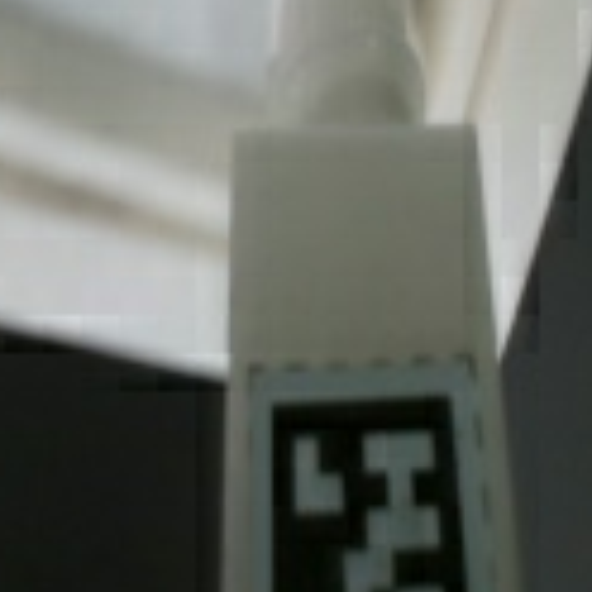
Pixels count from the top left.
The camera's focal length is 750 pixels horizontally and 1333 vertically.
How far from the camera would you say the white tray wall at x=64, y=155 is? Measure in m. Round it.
0.17 metres
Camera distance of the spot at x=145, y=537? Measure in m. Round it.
0.25 metres
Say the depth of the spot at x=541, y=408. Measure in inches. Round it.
9 inches
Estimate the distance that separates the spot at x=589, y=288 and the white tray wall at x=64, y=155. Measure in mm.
146 millimetres
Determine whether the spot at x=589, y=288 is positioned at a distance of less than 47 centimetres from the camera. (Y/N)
Y
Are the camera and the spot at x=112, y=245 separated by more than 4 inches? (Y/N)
Y
